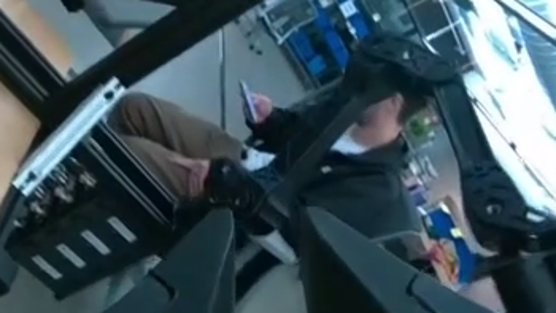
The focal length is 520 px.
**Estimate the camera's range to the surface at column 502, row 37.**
Somewhere near 4696 mm.

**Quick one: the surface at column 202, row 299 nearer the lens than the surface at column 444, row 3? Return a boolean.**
true

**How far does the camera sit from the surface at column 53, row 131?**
564 mm or so.

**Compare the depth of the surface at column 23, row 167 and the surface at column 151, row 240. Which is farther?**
Looks like the surface at column 151, row 240.

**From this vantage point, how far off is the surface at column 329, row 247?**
86 mm or so.

